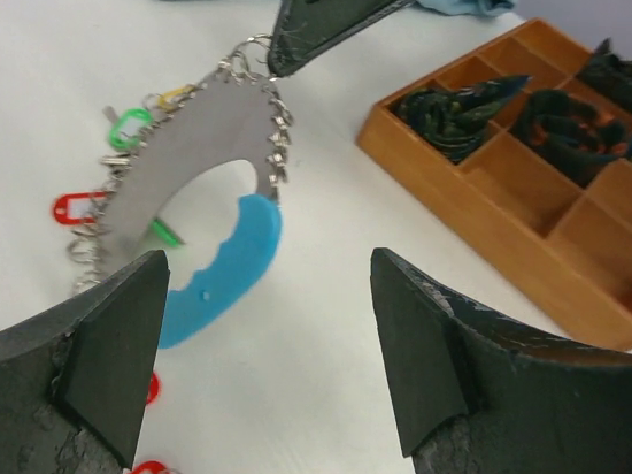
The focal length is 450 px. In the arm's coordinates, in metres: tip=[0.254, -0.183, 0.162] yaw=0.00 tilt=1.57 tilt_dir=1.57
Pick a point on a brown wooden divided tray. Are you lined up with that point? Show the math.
Brown wooden divided tray: at (591, 238)
Where the gripper would land if it went straight down: (221, 392)
Offset right in the picture ≈ 0.307 m
Offset up in the picture ≈ 0.134 m
Picture right, in the arm's axes = (cos(yaw), sin(yaw)) = (cos(0.00), sin(0.00)) = (1.000, 0.000)
Picture up, in the arm's axes = (-sin(yaw), cos(yaw)) = (0.000, 1.000)
Move = offset right × picture right + offset up × picture up = 0.307 × (1.000, 0.000) + 0.134 × (0.000, 1.000) = (0.307, 0.134) m
New position = tip + move = (0.254, -0.183) + (0.307, 0.134) = (0.561, -0.049) m
Length of the move = √(0.307² + 0.134²) = 0.335 m
Lined up (within 0.02 m)? 0.335 ≥ 0.02, so no
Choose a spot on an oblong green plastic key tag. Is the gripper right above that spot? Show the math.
Oblong green plastic key tag: at (123, 135)
Where the gripper would land if it went straight down: (221, 392)
Offset right in the picture ≈ -0.093 m
Offset up in the picture ≈ 0.192 m
Picture right, in the arm's axes = (cos(yaw), sin(yaw)) = (cos(0.00), sin(0.00)) = (1.000, 0.000)
Picture up, in the arm's axes = (-sin(yaw), cos(yaw)) = (0.000, 1.000)
Move = offset right × picture right + offset up × picture up = -0.093 × (1.000, 0.000) + 0.192 × (0.000, 1.000) = (-0.093, 0.192) m
New position = tip + move = (0.254, -0.183) + (-0.093, 0.192) = (0.161, 0.009) m
Length of the move = √((-0.093)² + 0.192²) = 0.213 m
Lined up (within 0.02 m)? 0.213 ≥ 0.02, so no
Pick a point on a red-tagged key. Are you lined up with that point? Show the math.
Red-tagged key: at (72, 207)
Where the gripper would land if it went straight down: (221, 392)
Offset right in the picture ≈ -0.113 m
Offset up in the picture ≈ 0.118 m
Picture right, in the arm's axes = (cos(yaw), sin(yaw)) = (cos(0.00), sin(0.00)) = (1.000, 0.000)
Picture up, in the arm's axes = (-sin(yaw), cos(yaw)) = (0.000, 1.000)
Move = offset right × picture right + offset up × picture up = -0.113 × (1.000, 0.000) + 0.118 × (0.000, 1.000) = (-0.113, 0.118) m
New position = tip + move = (0.254, -0.183) + (-0.113, 0.118) = (0.141, -0.065) m
Length of the move = √((-0.113)² + 0.118²) = 0.163 m
Lined up (within 0.02 m)? 0.163 ≥ 0.02, so no
